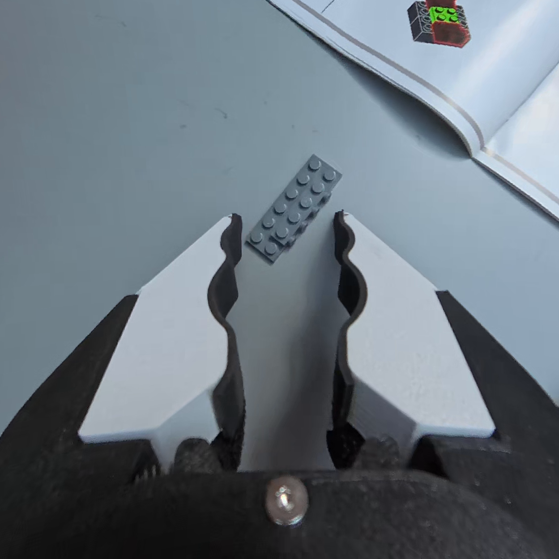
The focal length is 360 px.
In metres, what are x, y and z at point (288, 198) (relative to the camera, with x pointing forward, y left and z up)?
(0.156, -0.004, 0.037)

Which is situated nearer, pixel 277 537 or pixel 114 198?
pixel 277 537

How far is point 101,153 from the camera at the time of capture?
171 mm

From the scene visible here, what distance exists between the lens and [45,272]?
0.559ft

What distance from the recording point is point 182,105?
166 mm

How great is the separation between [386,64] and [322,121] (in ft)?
0.12

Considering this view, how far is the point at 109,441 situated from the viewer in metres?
0.07

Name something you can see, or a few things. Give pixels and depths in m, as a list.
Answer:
- flat grey plate (293,207): 0.154 m
- table (72,98): 0.174 m

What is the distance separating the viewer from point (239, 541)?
0.05 m

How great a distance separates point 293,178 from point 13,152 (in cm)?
13.8

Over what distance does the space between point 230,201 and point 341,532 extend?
5.27 inches

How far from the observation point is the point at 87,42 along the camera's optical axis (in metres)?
0.17

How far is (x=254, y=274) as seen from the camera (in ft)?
0.52

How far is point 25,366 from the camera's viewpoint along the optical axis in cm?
16.9

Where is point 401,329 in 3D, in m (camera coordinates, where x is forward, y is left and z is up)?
(0.083, -0.028, -0.011)

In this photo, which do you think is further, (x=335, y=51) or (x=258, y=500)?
(x=335, y=51)
